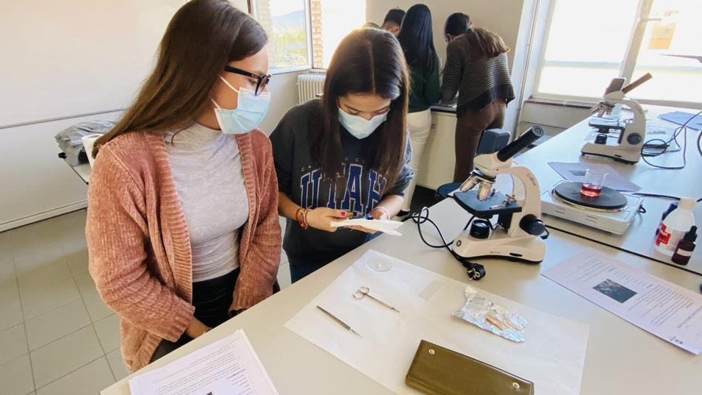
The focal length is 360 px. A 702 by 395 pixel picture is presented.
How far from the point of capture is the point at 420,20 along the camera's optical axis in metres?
2.58

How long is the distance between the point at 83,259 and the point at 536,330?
9.06 feet

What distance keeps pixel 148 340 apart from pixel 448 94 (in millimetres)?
2504

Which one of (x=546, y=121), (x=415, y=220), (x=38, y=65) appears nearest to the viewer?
(x=415, y=220)

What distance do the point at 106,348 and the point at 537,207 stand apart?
1.99m

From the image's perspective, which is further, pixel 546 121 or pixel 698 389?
pixel 546 121

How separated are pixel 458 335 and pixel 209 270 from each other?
0.69 m

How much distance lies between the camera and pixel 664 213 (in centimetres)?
121

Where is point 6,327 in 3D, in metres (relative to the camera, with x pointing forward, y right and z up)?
(1.77, -1.87, -0.71)

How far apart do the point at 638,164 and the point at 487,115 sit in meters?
0.99

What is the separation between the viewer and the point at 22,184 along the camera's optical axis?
268 centimetres

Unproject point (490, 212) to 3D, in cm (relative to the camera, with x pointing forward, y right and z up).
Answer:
(98, 36, -4)

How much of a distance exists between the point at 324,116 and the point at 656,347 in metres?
0.94

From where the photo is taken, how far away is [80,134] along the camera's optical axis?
87.9 inches

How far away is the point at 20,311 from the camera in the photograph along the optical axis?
189 centimetres

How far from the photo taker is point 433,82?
2696 mm

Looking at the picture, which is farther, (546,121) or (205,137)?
(546,121)

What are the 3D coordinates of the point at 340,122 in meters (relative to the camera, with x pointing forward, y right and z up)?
(1.11, -0.04, 0.23)

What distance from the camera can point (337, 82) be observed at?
1.05 m

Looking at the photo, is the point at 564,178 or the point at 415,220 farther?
the point at 564,178

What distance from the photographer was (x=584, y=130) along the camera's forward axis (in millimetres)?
2424

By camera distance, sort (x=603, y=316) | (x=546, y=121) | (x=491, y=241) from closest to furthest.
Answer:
(x=603, y=316), (x=491, y=241), (x=546, y=121)

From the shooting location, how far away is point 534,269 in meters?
1.02
